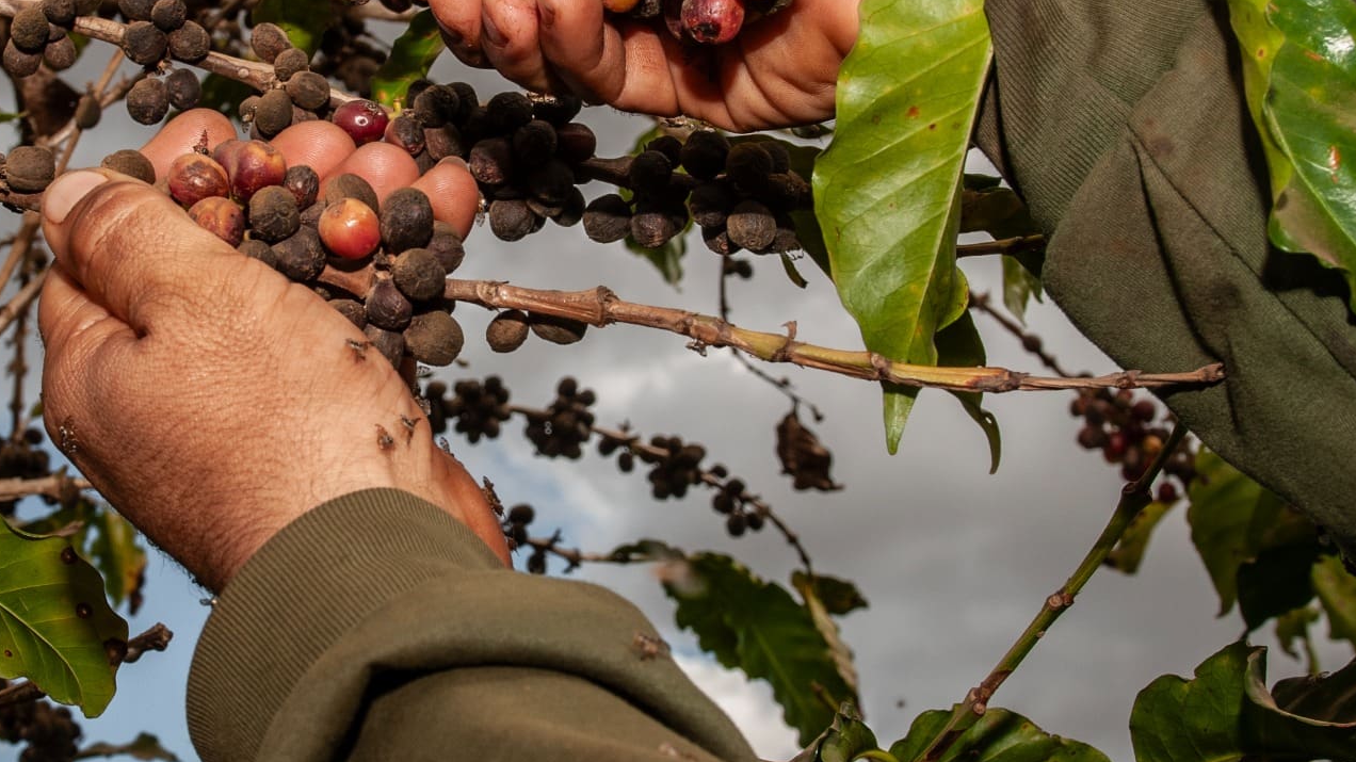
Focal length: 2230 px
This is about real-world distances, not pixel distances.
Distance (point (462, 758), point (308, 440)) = 5.9 inches
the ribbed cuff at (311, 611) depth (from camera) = 21.6 inches
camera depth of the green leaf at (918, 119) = 23.1 inches
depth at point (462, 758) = 19.0 inches
